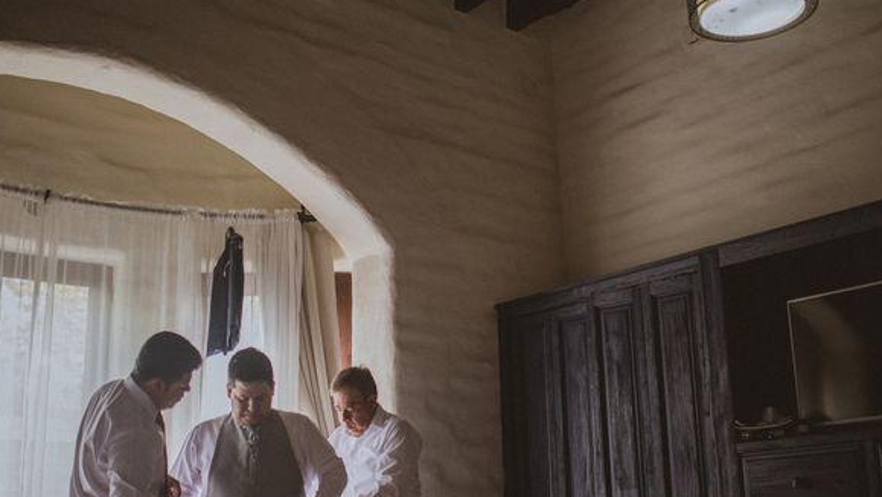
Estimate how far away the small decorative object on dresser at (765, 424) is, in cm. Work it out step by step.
Edge pixels: (734, 429), (794, 419)
True size ≈ 26.4 cm
Apparent size = √((794 - 734)² + (429 - 419)²) = 61 px
Focal length ≈ 980 px
Depth = focal length × true size / apparent size = 980 × 26.4 / 61 = 424.1 cm
